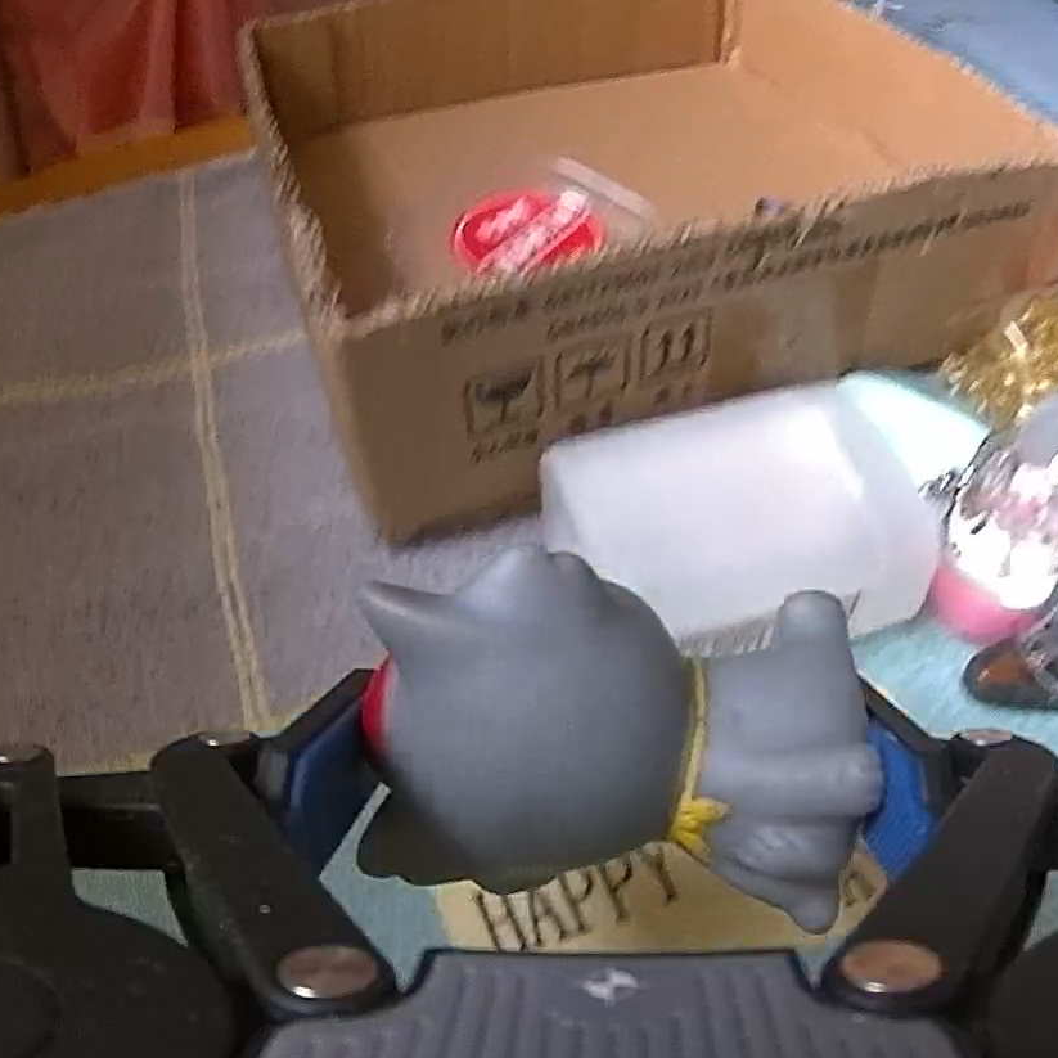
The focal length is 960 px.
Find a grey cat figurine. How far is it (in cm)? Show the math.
Location: (537, 721)
Edges: (366, 702), (879, 766)
Apparent size = √((879 - 366)² + (766 - 702)²) = 517 px
True size ≈ 6.8 cm
Distance = focal length · true size / apparent size = 960 · 6.8 / 517 = 12.6 cm
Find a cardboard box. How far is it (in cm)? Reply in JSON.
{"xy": [851, 199], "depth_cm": 24.2}
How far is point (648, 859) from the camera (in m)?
0.200
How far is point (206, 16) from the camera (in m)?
0.675
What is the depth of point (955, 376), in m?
0.301
